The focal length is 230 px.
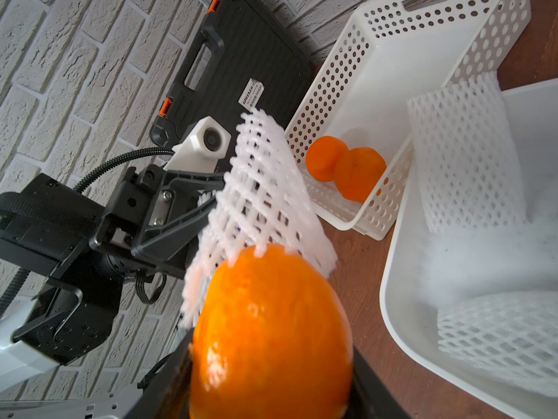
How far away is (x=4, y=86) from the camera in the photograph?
0.410m

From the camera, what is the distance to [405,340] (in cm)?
22.2

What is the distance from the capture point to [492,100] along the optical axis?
22.2 centimetres

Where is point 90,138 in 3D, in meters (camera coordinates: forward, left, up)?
(0.498, 0.422, 0.148)

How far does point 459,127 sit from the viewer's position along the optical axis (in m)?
0.233

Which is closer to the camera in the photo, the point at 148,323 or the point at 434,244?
the point at 434,244

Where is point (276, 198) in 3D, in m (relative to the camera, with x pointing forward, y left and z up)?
(0.104, 0.001, 0.005)

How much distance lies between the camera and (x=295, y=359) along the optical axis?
2.47 inches

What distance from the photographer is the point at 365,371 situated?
0.234ft

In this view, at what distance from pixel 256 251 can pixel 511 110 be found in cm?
28.9

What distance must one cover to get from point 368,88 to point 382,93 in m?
0.039

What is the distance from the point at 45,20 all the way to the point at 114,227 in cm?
55.2

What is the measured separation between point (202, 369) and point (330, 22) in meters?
0.662

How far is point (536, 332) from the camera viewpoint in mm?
180

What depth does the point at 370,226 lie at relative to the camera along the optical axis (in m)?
0.297

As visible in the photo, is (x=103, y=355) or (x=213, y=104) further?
(x=103, y=355)

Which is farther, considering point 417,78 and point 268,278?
point 417,78

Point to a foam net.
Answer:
(266,189)
